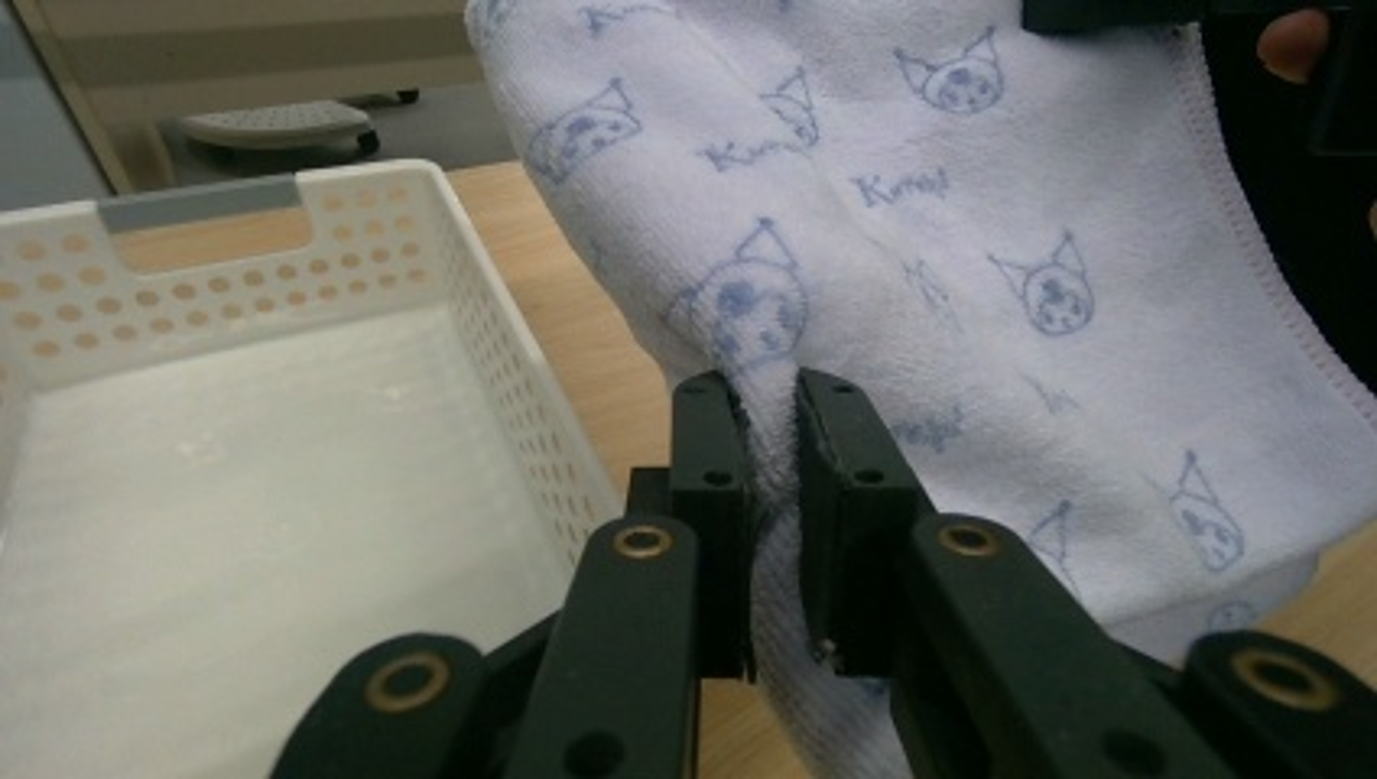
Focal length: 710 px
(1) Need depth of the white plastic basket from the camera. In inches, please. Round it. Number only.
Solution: 12
